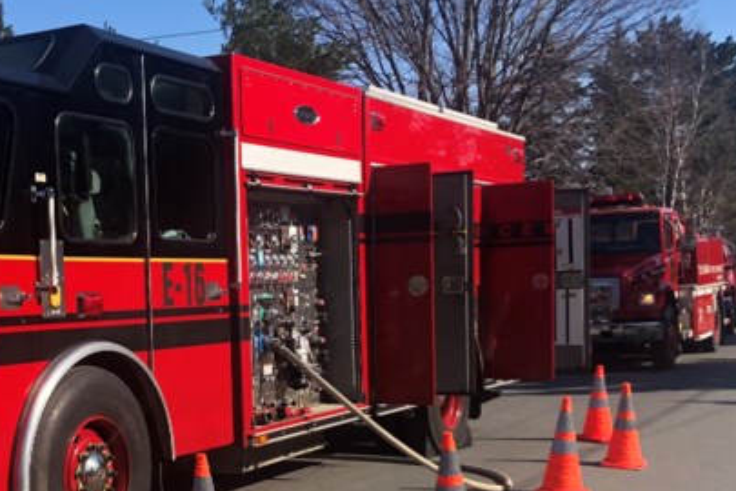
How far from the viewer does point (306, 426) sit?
886 centimetres

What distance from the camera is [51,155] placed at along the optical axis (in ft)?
20.4

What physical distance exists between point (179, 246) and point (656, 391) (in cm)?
1118

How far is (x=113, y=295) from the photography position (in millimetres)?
6667

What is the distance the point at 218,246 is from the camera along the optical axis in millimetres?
7802

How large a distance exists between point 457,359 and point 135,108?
408cm

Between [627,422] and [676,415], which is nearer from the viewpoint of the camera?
[627,422]

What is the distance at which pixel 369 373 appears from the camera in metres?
9.75

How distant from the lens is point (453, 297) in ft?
32.8

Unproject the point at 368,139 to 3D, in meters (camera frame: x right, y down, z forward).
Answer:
(-0.01, -0.85, 9.83)

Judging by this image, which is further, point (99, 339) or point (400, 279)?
point (400, 279)

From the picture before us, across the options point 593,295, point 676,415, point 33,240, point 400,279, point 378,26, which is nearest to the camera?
point 33,240

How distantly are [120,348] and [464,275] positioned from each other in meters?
3.95

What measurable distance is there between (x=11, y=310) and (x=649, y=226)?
16.4m

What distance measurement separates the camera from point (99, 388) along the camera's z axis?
637cm

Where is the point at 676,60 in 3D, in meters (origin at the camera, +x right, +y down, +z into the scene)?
(10.36, -6.16, 43.40)

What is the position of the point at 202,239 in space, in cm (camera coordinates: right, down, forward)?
(-107, -5, 764)

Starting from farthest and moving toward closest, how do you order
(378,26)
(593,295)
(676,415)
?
(378,26), (593,295), (676,415)

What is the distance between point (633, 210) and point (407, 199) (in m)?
12.0

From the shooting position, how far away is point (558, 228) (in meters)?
11.5

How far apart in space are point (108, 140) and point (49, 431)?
178 cm

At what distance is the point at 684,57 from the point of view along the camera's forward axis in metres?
45.1

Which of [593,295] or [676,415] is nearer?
[676,415]
